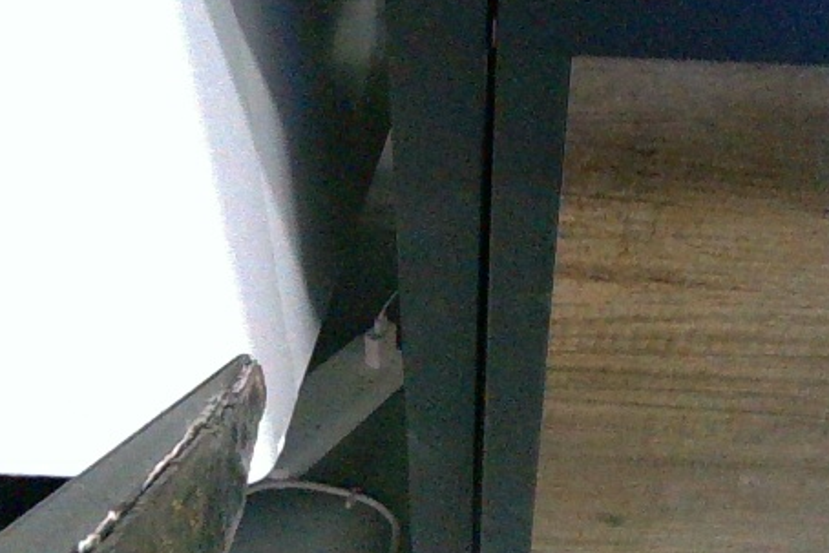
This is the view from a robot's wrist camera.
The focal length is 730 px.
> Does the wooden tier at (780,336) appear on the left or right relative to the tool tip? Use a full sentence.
Compared with the jaws, the wooden tier at (780,336) is off to the right.
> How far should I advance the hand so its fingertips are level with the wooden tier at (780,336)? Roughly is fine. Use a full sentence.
The approach depth from the fingertips to the wooden tier at (780,336) is about 17cm.
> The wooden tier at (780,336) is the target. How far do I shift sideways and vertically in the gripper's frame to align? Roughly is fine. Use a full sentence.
To line the gripper up with the wooden tier at (780,336) in its own frame, it should move 12cm to the right and 13cm down.
